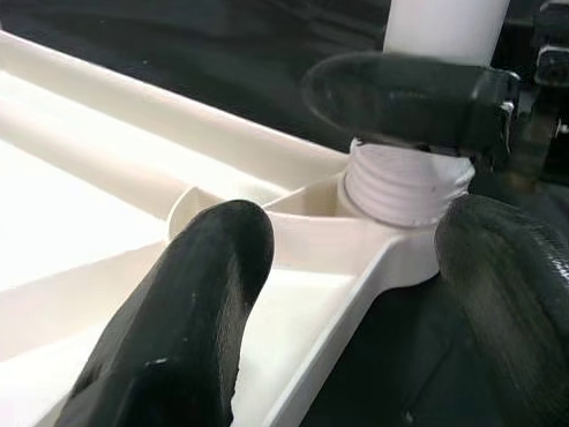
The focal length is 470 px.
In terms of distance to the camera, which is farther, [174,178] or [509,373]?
[174,178]

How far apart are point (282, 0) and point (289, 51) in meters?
0.136

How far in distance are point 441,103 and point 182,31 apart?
33.9cm

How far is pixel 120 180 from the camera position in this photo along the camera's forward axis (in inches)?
9.46

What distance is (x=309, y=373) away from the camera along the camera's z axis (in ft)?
0.511

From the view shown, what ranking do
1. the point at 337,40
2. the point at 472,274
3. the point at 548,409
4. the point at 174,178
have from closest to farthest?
1. the point at 548,409
2. the point at 472,274
3. the point at 174,178
4. the point at 337,40

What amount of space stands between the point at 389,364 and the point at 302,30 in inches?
13.35

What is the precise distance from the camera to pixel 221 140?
0.242 meters

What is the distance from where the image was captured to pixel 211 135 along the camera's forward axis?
0.244 m

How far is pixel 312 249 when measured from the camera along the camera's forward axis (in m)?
0.193

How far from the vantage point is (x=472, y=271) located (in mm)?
84

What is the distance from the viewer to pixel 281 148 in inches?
8.81

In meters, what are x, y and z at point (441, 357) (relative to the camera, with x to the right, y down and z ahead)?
(0.064, 0.058, 0.189)

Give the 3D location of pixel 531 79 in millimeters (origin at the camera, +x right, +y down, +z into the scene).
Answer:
(77, -42, 139)

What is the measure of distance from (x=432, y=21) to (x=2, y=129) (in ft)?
0.824

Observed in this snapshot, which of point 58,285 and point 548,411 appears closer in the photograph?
point 548,411

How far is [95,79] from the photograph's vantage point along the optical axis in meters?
0.271

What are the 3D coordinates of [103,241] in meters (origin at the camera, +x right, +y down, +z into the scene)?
(-0.083, 0.013, 0.220)

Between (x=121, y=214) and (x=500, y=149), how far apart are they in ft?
0.575

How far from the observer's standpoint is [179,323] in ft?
0.205

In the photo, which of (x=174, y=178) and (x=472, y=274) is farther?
(x=174, y=178)

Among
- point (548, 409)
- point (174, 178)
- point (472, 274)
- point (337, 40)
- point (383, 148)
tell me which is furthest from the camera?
point (337, 40)

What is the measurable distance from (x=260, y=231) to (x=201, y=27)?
0.377m
